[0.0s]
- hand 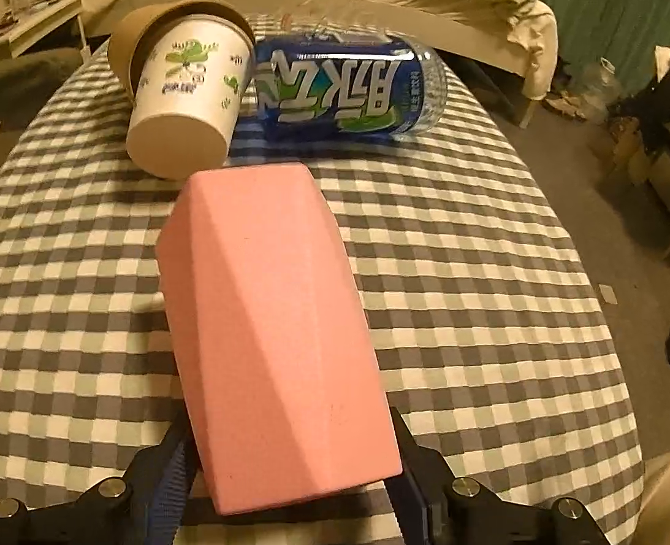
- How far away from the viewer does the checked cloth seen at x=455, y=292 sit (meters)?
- approximately 0.179 m
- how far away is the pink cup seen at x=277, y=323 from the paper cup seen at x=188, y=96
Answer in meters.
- approximately 0.127 m
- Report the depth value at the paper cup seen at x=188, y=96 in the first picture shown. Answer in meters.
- approximately 0.155 m
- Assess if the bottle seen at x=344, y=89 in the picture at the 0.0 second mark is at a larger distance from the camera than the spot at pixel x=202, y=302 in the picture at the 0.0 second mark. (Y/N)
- Y
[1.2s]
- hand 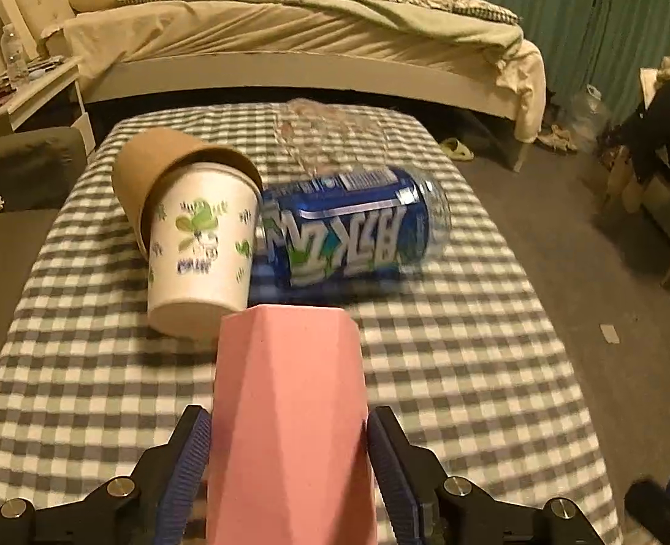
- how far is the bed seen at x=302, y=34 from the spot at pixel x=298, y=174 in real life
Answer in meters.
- approximately 1.082 m
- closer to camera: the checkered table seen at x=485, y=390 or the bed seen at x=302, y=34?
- the checkered table
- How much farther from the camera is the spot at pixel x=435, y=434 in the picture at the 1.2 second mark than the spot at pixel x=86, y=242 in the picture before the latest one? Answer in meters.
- 0.030 m
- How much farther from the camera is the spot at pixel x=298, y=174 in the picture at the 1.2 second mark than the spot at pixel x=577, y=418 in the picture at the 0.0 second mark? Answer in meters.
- 0.189 m
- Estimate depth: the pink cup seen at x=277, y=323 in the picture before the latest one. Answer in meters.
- approximately 0.092 m
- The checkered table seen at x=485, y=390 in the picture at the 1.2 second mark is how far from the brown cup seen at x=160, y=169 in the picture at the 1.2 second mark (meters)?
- approximately 0.226 m
